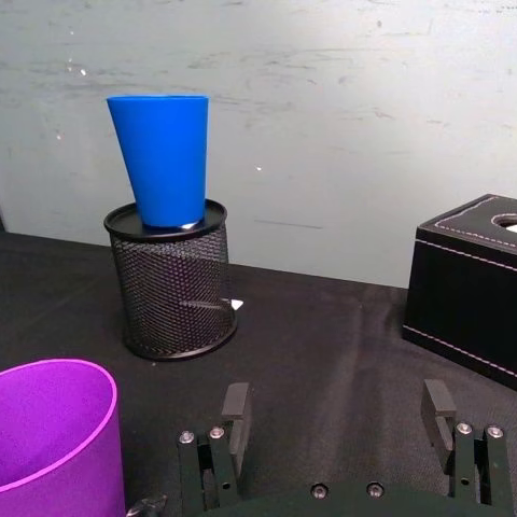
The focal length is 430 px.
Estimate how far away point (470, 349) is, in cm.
30.3
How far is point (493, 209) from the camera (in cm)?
34.4
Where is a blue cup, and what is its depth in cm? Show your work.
Location: (162, 161)
Opposite edges: (124, 162), (206, 162)
Apparent size = 206 - 124 = 82 px
Real size ~ 5.1 cm
Depth = focal length * real size / apparent size = 430 * 5.1 / 82 = 26.7 cm
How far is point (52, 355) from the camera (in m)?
0.31
